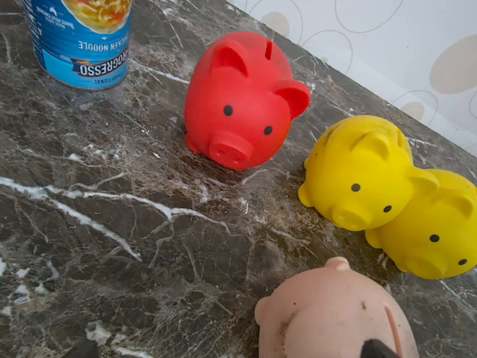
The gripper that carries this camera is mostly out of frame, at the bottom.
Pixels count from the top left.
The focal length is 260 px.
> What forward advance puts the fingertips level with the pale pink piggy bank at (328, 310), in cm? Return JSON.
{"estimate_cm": 5.1}
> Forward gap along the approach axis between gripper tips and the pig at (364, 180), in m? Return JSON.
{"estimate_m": 0.158}
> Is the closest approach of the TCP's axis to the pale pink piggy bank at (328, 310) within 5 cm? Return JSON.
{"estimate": false}
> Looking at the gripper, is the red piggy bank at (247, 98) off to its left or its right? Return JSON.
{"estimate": "right"}
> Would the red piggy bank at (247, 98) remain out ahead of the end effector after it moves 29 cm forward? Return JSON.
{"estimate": false}
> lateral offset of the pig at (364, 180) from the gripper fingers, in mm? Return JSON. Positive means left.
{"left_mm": -124}
